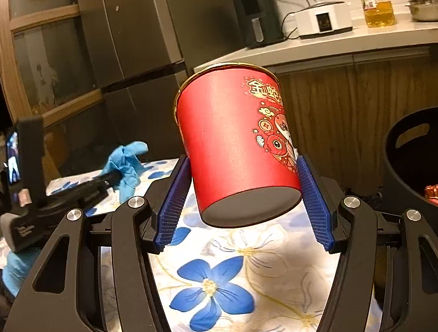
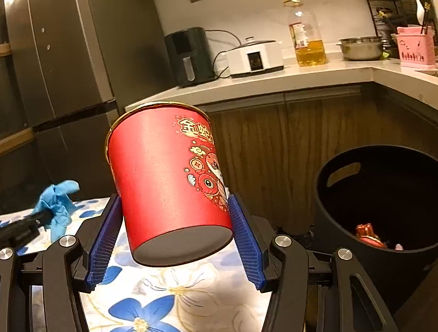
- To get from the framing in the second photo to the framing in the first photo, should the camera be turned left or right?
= left
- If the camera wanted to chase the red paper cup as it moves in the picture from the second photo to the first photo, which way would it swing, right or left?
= right
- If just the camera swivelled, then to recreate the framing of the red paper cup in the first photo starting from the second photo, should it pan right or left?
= left
